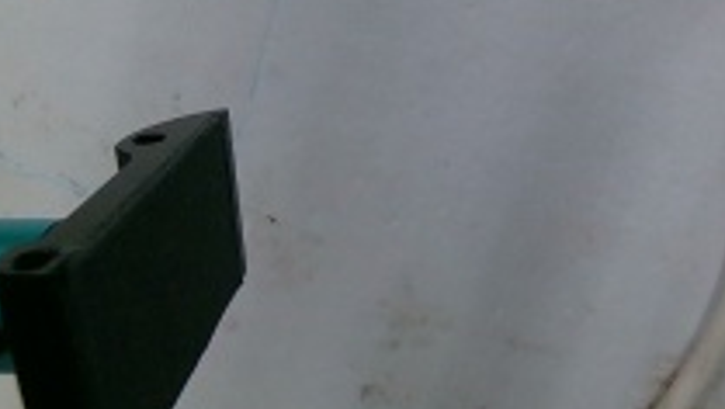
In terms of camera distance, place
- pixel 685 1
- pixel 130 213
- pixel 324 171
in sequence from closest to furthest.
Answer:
1. pixel 130 213
2. pixel 685 1
3. pixel 324 171

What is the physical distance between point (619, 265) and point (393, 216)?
60 millimetres

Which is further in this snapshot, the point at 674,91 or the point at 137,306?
the point at 674,91

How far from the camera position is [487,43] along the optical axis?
188 mm

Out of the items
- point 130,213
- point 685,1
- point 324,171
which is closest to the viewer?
point 130,213

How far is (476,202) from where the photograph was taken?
0.195m

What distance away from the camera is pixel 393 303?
204mm

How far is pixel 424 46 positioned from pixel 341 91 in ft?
0.081

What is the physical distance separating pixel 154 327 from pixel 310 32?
0.125 meters

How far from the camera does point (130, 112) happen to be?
211 millimetres

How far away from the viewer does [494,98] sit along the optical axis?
190 mm

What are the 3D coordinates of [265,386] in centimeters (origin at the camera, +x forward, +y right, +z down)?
(21.5, -2.5, 4.9)

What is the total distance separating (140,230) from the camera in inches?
3.30

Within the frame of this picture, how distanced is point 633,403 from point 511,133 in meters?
0.078

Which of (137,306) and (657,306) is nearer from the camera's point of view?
(137,306)

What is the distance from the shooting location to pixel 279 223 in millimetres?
207

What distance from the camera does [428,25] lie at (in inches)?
7.49

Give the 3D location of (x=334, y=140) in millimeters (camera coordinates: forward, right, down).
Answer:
(200, -7, -17)

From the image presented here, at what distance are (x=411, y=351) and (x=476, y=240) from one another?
0.035 m

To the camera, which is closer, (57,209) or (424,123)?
(424,123)

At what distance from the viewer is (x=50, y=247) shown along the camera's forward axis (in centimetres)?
7.6

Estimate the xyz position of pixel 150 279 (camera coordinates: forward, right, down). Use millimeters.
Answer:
(86, -22, 8)

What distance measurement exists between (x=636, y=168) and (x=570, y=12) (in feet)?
0.142
